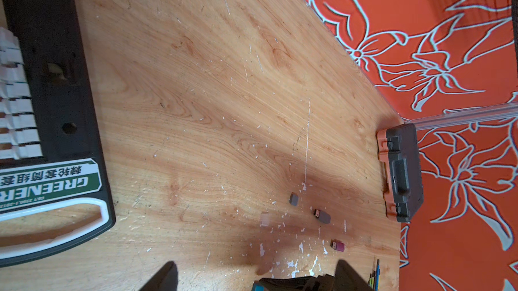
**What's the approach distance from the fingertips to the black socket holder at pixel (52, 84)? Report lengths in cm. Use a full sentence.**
To be level with the black socket holder at pixel (52, 84), the gripper must still advance 11.2 cm.

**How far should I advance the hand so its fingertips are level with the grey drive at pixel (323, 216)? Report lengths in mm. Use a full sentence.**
Along where the gripper points, the separation between its tips and the grey drive at pixel (323, 216) is 243 mm.

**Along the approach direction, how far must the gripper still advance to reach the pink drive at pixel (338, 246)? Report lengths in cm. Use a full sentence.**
Looking down the gripper's axis, the fingertips are behind the pink drive at pixel (338, 246) by 23.5 cm.

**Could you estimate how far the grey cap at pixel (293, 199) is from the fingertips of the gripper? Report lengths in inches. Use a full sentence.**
The gap from the gripper tips to the grey cap at pixel (293, 199) is around 10.2 in.

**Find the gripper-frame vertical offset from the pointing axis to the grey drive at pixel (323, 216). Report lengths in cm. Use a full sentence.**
The TCP, moving up or down in the gripper's own frame to center on the grey drive at pixel (323, 216), needs to go 18.4 cm down.

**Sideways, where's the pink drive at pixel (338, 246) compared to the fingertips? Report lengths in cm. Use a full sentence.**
Lining my fingers up with the pink drive at pixel (338, 246) takes a sideways move of 18.0 cm to the right.

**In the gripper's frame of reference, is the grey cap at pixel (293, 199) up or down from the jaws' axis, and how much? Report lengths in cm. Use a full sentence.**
The up/down move of the end effector in its own frame that lines it up with the grey cap at pixel (293, 199) is 12.5 cm down.

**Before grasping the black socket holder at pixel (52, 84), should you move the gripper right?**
Nope.

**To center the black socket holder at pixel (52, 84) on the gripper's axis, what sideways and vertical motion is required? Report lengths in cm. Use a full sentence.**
To line the gripper up with the black socket holder at pixel (52, 84) in its own frame, it should move 17.4 cm to the left and 6.9 cm up.

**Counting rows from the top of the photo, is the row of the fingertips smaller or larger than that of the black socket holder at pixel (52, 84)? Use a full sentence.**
The row number is larger for the fingertips.

